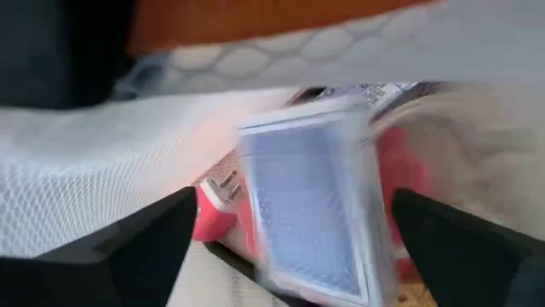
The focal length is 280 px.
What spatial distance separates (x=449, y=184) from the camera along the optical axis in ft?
0.52

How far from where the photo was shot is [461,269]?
73 millimetres

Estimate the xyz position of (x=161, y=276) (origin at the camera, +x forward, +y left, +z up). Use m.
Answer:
(0.078, 0.031, -0.035)

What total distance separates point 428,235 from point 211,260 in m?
0.18

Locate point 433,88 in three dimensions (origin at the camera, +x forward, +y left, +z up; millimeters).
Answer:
(172, -101, 41)

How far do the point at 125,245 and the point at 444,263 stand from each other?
0.09 metres

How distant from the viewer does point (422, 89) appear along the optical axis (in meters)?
0.17

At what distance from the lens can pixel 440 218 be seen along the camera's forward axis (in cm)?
8.1

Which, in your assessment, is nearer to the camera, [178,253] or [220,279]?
[178,253]

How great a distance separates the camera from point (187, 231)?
3.76 inches

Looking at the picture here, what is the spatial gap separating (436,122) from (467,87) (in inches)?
1.05

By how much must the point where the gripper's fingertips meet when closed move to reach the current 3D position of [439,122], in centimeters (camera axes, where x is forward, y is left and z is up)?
(5.9, -9.2, 3.8)

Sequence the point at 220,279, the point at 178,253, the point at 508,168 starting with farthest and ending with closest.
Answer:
the point at 220,279 → the point at 508,168 → the point at 178,253

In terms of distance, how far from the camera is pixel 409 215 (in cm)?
9.5

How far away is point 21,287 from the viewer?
0.127 feet

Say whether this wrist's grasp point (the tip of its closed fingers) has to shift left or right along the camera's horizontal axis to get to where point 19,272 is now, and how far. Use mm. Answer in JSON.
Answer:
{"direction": "left", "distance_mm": 46}

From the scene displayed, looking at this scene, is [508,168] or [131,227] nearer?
[131,227]

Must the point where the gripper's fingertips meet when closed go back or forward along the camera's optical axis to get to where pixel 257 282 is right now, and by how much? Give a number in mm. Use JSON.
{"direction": "forward", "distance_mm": 92}

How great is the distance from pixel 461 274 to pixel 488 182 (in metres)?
0.10

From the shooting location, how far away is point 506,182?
147 millimetres

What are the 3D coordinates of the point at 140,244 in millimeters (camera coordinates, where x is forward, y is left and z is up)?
(67, 32, -22)

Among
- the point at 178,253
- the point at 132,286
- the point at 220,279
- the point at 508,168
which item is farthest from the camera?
the point at 220,279

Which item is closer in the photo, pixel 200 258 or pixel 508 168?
pixel 508 168

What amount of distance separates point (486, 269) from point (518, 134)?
123 millimetres

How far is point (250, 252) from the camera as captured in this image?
0.21 meters

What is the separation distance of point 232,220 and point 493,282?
17.6 centimetres

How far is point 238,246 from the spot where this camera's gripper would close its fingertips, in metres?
0.13
